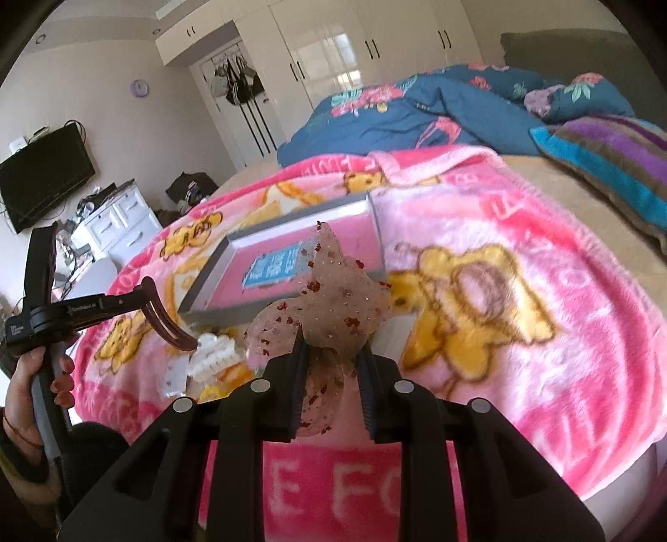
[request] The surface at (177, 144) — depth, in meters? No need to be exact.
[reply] The camera is 2.15 meters from the surface at (177, 144).
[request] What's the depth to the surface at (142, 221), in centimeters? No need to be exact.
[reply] The surface at (142, 221) sits about 135 centimeters away.
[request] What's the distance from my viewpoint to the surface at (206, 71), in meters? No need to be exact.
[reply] Looks like 2.30 meters.
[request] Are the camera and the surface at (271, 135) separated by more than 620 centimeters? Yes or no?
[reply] no
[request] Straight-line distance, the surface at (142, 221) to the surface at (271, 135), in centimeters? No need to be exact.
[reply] The distance is about 227 centimeters.
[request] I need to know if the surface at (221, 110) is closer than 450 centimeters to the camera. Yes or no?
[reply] yes
